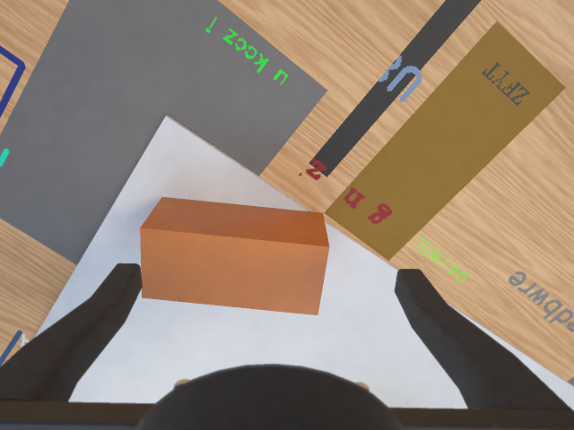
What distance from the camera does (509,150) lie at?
19.9 centimetres

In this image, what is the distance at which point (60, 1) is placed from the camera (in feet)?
0.569

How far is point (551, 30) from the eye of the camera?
18.0 centimetres

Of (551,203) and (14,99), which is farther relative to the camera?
(551,203)

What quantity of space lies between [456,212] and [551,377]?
0.117 meters

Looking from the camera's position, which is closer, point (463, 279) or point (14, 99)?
point (14, 99)

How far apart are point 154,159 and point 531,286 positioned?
0.638ft

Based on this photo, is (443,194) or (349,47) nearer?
(349,47)

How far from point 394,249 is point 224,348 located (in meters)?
0.106

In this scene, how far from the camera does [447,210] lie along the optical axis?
0.211 meters

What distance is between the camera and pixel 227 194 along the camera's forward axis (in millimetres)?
205

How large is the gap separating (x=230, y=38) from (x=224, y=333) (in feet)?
0.485

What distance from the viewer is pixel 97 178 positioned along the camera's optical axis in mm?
204

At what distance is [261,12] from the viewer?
176 mm

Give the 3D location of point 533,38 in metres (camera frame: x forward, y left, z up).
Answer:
(0.181, -0.098, 0.070)

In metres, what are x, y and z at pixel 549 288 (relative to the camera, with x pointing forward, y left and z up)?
(0.228, -0.131, -0.037)

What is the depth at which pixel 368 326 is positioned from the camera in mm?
235
